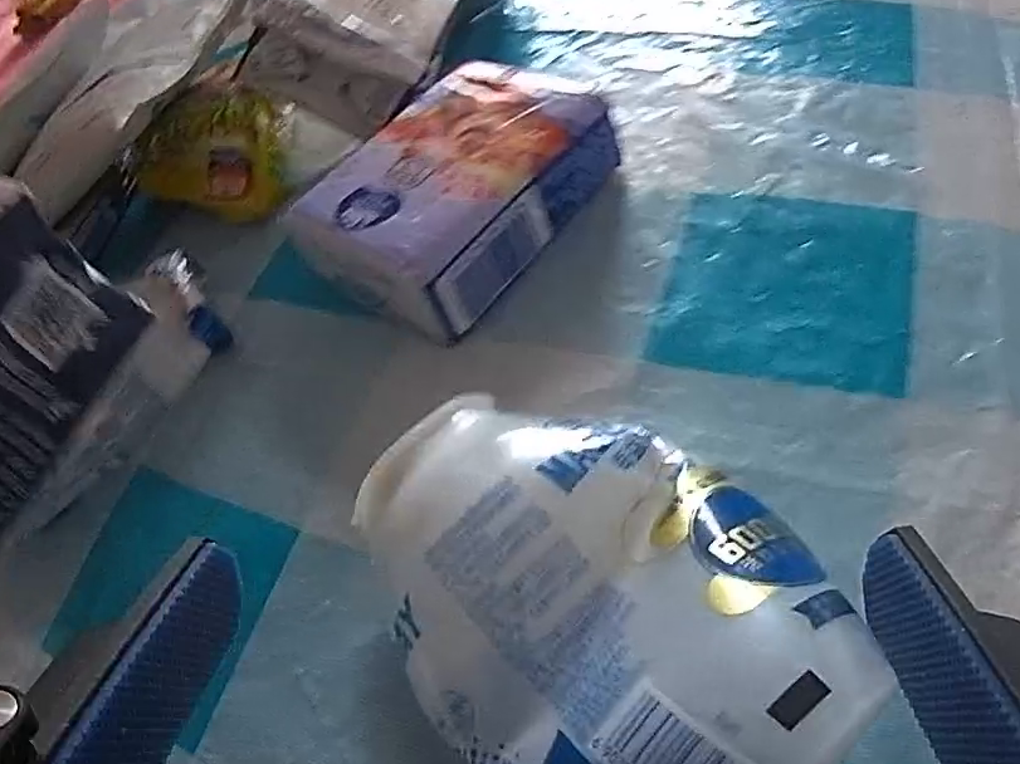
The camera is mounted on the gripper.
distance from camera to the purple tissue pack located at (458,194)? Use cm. Approximately 17 centimeters.
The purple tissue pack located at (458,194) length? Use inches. Approximately 3 inches.
